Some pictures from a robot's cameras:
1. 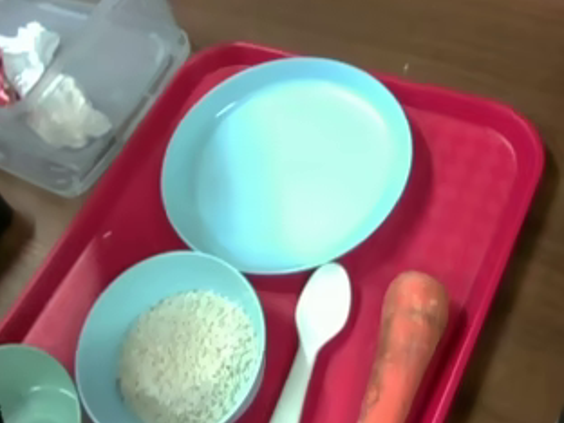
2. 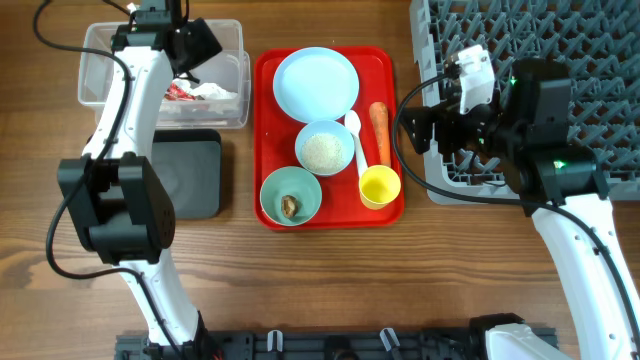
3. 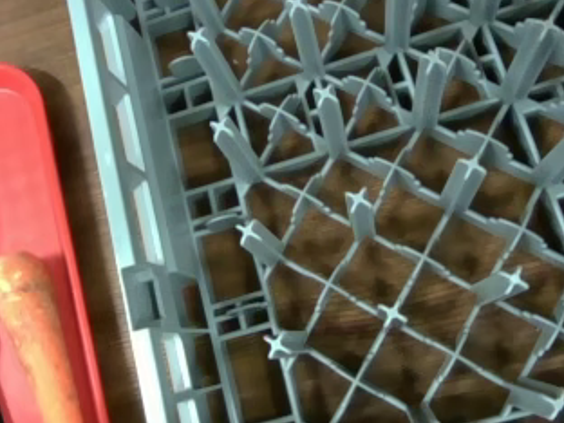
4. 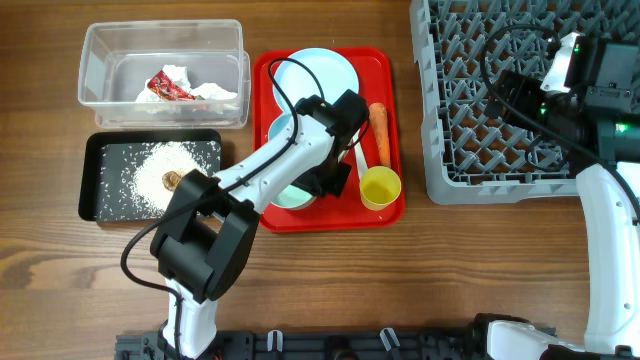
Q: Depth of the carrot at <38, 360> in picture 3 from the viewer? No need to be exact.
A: About 0.34 meters.
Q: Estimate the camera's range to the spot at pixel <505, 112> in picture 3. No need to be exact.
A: About 0.34 meters.
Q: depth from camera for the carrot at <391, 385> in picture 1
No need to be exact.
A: About 0.32 meters.
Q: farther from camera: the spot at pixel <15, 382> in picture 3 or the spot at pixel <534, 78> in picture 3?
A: The spot at pixel <15, 382> in picture 3.
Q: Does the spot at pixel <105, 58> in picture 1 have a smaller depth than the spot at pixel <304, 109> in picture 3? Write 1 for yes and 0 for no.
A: 0
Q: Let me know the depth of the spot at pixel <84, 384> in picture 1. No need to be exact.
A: About 0.35 meters.
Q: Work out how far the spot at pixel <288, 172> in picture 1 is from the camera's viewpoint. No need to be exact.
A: About 0.44 meters.
